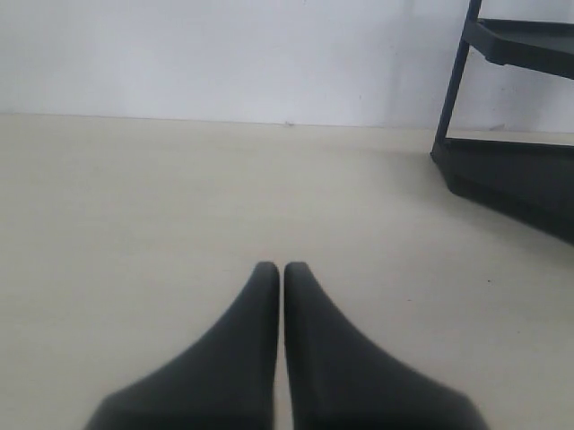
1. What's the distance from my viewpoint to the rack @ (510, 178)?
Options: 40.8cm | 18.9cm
40.8cm
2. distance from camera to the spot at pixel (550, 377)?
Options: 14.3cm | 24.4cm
24.4cm
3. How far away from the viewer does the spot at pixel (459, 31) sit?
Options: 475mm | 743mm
475mm
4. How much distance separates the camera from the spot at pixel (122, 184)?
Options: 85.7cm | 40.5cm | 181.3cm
40.5cm
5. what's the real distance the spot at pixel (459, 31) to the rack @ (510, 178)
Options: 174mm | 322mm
174mm
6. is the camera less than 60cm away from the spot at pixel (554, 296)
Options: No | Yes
Yes
